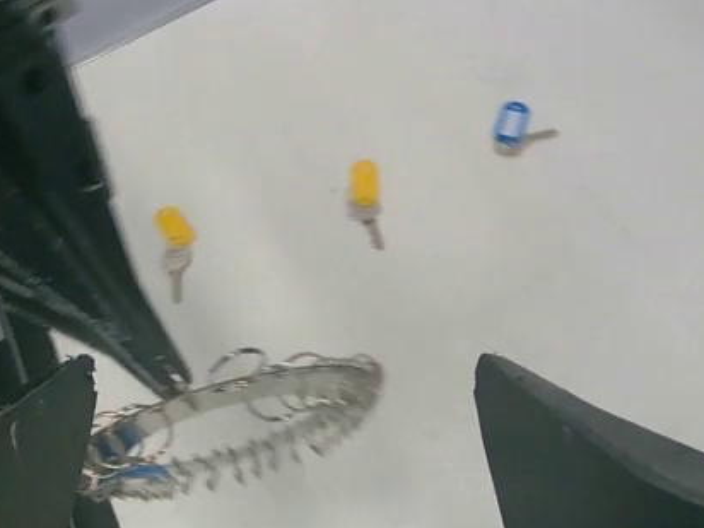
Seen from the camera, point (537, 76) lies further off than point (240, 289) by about 8.4 cm.
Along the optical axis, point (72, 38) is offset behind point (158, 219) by 15.7 cm.
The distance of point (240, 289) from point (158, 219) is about 10.6 cm.
